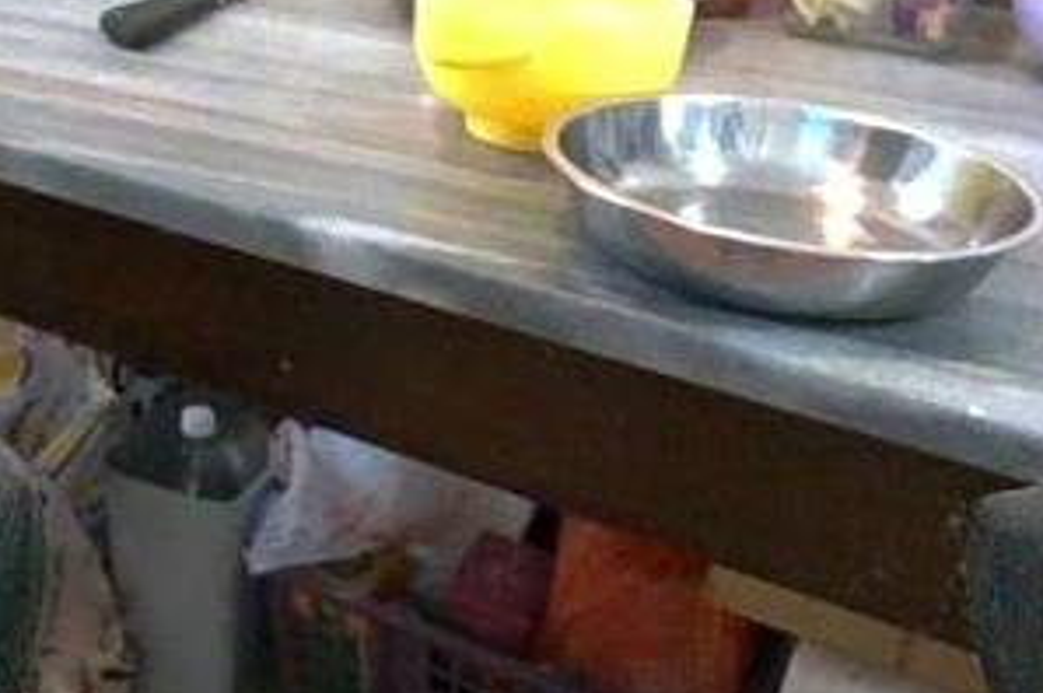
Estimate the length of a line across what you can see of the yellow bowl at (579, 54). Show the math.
Real span: about 9.9 cm
Endpoints: (418, 54), (684, 54)
Apparent span = 684 - 418 = 266 px
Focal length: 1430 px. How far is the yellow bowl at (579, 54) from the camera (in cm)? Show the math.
Depth = focal length * real span / apparent span = 1430 * 9.9 / 266 = 53.2 cm
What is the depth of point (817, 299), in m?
0.41
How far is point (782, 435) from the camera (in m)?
0.44
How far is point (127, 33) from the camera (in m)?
0.64
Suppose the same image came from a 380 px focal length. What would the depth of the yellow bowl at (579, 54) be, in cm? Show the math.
Depth = focal length * real span / apparent span = 380 * 9.9 / 266 = 14.1 cm
